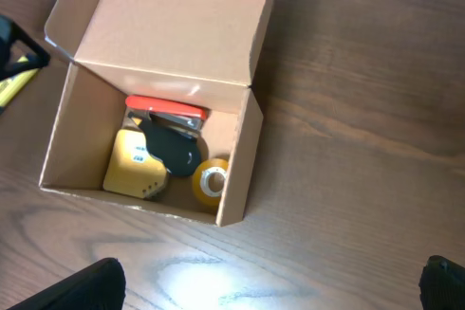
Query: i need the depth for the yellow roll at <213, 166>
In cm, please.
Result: 36.7
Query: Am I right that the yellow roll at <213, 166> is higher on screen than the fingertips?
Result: yes
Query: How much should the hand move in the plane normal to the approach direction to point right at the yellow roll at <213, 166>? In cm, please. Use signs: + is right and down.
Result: -6.8, 7.8
